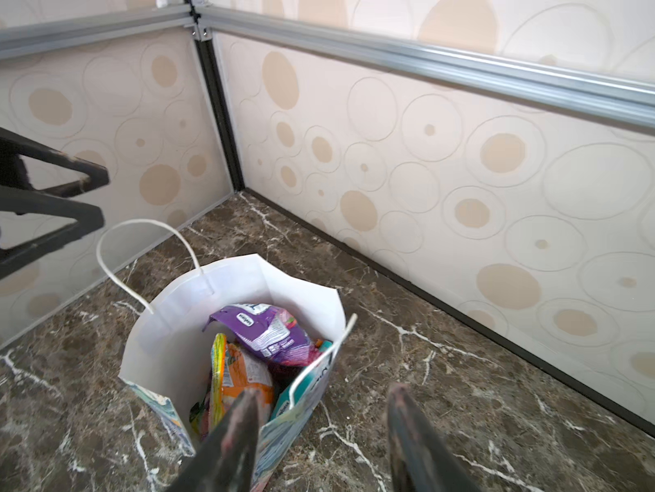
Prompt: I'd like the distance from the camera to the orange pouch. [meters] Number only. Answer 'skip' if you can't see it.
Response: 0.331

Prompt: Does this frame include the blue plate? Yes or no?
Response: No

